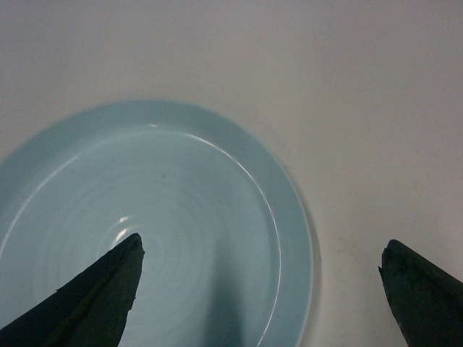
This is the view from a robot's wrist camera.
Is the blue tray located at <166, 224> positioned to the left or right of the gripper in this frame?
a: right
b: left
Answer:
b
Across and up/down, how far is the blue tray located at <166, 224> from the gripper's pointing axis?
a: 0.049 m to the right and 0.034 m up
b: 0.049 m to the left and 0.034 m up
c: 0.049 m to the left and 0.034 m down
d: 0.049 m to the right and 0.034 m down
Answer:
c
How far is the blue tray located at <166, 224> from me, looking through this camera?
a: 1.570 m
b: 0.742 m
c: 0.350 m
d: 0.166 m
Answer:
d
